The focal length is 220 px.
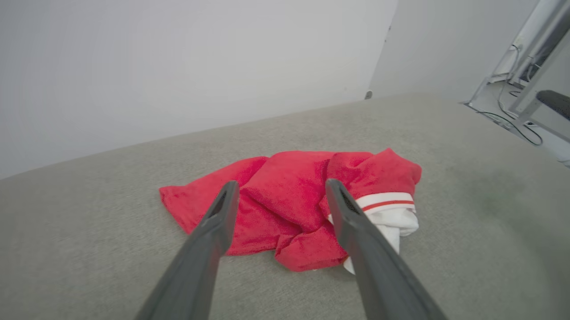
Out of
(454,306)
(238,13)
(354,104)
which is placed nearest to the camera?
(454,306)

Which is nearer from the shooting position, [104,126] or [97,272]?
[97,272]

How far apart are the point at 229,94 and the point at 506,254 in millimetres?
555

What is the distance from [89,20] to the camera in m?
0.336

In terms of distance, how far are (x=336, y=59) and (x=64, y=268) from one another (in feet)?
2.165

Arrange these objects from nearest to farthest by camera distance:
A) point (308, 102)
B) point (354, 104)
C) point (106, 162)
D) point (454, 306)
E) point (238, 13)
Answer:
point (454, 306) → point (106, 162) → point (238, 13) → point (354, 104) → point (308, 102)

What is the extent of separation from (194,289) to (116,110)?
1.647 feet

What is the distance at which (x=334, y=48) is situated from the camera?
0.578 meters

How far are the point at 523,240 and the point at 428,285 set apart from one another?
0.582ft

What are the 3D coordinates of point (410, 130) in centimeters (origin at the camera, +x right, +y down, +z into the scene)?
(25.9, -4.9, 44.0)

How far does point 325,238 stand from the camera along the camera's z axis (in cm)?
21.8

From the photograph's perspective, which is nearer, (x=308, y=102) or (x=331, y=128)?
(x=331, y=128)

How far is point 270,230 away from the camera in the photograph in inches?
9.45

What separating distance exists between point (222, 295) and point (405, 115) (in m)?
0.502

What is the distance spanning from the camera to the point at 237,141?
39.9 cm

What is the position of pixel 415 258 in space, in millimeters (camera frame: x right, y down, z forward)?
(151, 119, 245)

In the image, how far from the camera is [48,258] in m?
0.225

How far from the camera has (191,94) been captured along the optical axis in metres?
0.481

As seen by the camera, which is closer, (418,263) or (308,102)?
(418,263)

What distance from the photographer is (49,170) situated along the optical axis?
0.335 metres

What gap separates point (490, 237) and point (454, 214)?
0.049 meters

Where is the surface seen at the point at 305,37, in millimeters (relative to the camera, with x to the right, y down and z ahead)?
(53, -282, 521)

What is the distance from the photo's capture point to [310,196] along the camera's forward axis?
0.799ft
